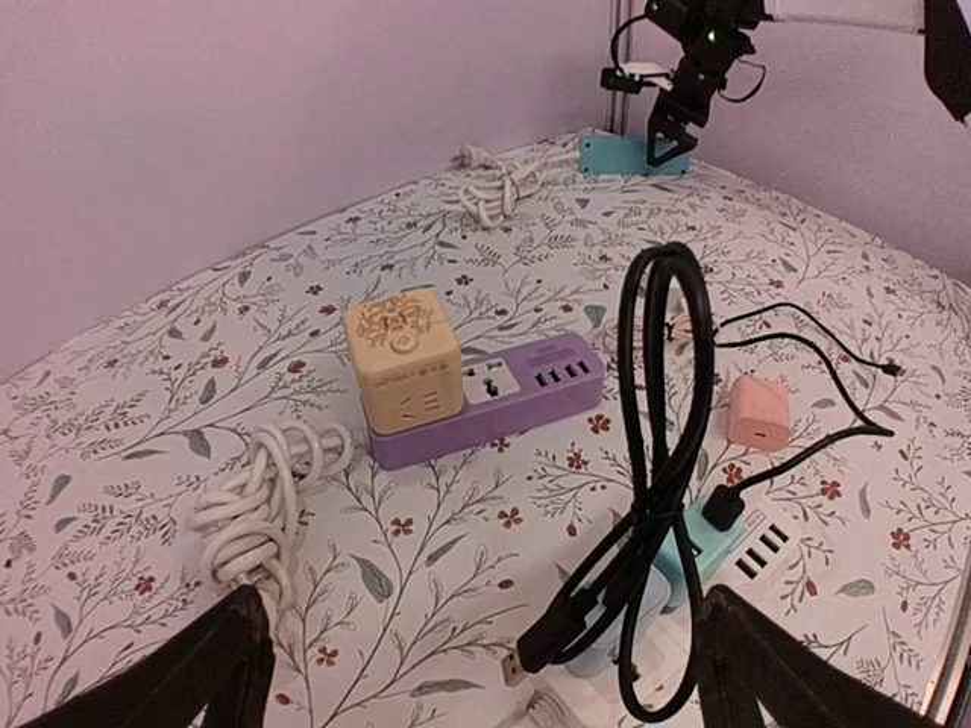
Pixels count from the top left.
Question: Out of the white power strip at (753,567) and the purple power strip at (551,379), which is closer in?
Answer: Looks like the white power strip.

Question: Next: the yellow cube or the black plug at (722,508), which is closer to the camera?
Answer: Going with the black plug.

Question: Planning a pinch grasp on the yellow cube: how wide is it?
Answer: That'd be about 5.5 cm.

